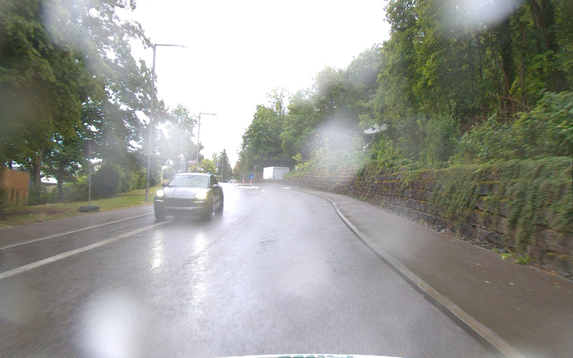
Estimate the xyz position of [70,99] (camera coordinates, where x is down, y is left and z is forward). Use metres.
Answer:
(-2.12, 6.42, 14.05)

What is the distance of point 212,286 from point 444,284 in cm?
332

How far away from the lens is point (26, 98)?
1550 cm

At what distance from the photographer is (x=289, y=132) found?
79.1 metres

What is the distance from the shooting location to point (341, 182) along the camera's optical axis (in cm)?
4693

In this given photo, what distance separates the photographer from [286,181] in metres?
73.2

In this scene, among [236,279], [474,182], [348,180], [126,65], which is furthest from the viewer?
[348,180]

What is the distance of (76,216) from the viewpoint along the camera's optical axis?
16.6 m

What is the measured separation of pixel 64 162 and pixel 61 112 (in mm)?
16029

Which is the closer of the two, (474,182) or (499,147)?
(499,147)

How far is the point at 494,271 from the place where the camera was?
804 centimetres

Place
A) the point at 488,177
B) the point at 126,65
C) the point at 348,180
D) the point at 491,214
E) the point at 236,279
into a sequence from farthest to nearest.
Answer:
the point at 348,180 > the point at 126,65 > the point at 488,177 > the point at 491,214 > the point at 236,279

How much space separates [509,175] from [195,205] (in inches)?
416

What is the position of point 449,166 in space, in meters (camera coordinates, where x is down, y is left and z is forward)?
(-0.30, -5.31, 16.19)

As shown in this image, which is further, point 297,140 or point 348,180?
point 297,140

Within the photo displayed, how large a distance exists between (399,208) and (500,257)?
11.6 metres

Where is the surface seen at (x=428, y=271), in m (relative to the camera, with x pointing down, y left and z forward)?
(1.50, -2.25, 7.93)

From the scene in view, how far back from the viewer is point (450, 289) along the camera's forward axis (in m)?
6.85

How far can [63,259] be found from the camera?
8.92 m

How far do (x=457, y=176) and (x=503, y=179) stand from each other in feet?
10.1

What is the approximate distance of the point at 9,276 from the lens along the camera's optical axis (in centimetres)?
736

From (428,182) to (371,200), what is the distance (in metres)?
14.0
